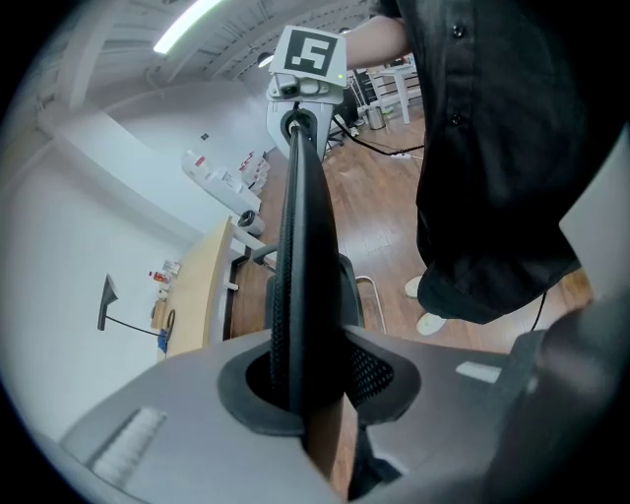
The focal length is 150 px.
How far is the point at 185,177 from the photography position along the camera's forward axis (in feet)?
4.132

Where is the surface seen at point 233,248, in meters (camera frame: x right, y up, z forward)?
(-0.977, 0.022, 1.656)

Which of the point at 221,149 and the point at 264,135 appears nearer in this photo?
the point at 221,149

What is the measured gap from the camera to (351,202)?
1.372 m

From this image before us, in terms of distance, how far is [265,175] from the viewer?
280.1 cm

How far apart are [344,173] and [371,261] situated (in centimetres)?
115.3

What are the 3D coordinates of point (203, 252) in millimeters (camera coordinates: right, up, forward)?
(-681, -13, 780)

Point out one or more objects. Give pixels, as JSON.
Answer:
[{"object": "backrest", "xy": [306, 266]}]

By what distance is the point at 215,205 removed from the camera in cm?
159.0

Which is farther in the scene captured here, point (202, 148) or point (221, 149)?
point (221, 149)

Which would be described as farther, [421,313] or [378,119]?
[378,119]

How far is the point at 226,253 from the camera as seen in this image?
0.699 metres

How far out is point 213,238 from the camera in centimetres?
77.1

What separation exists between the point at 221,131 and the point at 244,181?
4.429ft

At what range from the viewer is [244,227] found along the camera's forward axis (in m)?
1.772

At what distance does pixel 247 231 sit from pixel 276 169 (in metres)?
1.678

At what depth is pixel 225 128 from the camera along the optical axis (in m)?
2.422

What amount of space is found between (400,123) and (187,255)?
3.032 meters
